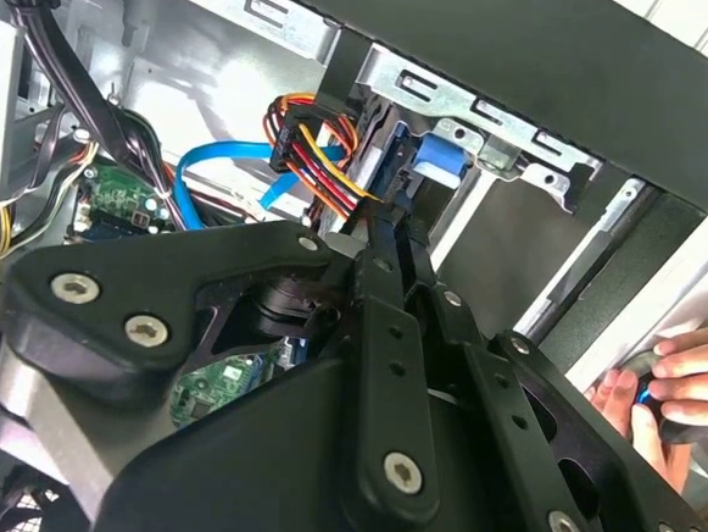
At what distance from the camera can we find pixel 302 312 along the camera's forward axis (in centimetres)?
11.2

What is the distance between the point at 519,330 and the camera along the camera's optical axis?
0.607 ft

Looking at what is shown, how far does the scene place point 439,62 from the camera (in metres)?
0.14

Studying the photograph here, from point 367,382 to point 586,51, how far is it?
115 millimetres

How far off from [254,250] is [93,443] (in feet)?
0.15

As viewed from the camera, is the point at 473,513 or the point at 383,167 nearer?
the point at 473,513

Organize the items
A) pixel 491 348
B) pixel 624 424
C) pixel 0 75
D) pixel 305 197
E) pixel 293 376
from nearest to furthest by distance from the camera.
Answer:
pixel 293 376 → pixel 491 348 → pixel 0 75 → pixel 305 197 → pixel 624 424

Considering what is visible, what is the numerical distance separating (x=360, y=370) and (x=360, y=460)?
1.9 cm

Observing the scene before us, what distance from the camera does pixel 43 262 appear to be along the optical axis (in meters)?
0.07

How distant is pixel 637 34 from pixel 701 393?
32.8cm

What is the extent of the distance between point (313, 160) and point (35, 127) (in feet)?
0.51

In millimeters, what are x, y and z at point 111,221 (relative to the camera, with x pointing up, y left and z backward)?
(30, 164, -325)

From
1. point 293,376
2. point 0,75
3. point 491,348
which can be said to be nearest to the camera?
point 293,376

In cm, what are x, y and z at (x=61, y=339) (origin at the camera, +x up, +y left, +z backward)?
(-1.0, 3.9, -6.4)

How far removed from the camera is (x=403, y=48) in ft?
0.44

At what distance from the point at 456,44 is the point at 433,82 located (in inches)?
0.47

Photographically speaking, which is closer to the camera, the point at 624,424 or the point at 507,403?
the point at 507,403

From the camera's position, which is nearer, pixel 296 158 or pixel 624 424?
pixel 296 158

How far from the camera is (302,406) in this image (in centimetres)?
7.5

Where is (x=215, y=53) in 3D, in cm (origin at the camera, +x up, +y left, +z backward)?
(12.9, 8.4, -29.2)

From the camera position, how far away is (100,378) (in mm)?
65

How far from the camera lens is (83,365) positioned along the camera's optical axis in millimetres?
65

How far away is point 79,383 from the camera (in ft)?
0.22
